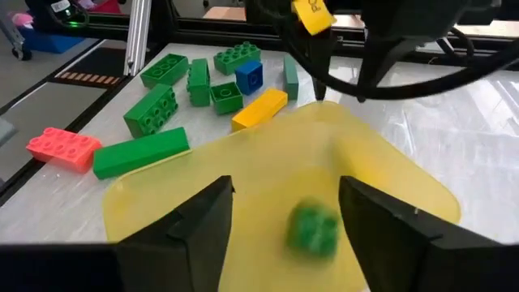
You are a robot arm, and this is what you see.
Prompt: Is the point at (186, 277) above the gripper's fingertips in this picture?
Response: No

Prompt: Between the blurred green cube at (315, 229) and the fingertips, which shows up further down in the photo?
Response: The blurred green cube at (315, 229)

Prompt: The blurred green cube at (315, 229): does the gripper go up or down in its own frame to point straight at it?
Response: Down

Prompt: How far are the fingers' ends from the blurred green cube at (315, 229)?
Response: Roughly 90 millimeters

